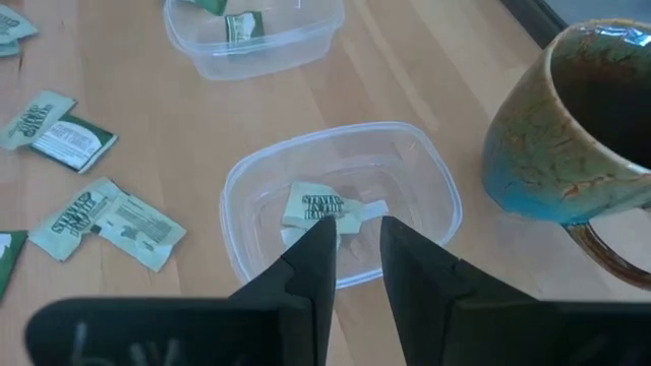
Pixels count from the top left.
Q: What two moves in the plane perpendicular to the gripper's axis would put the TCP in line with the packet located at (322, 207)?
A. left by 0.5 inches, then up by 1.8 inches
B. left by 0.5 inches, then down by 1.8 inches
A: B
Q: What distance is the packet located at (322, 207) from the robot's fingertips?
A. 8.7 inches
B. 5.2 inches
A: B
